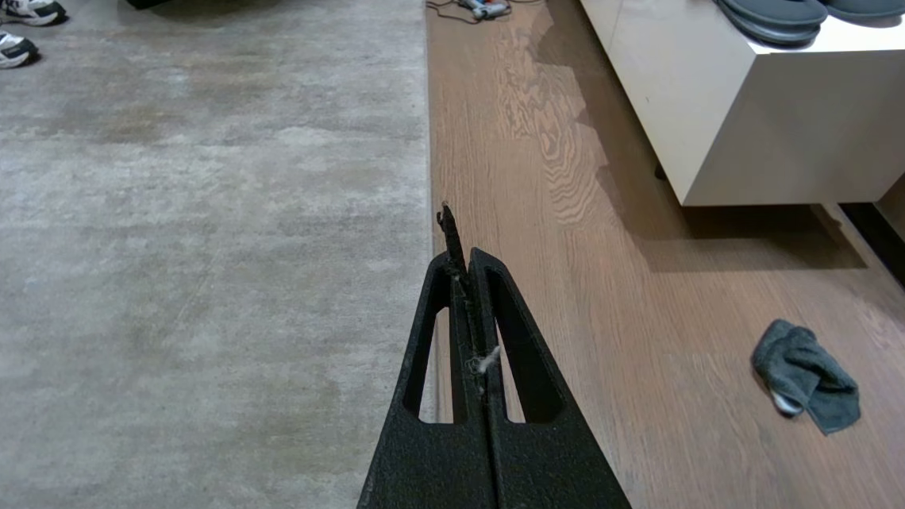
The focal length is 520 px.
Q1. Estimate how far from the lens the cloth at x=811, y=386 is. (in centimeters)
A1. 81.2cm, roughly.

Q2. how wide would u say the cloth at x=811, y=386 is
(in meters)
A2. Probably around 0.112m.

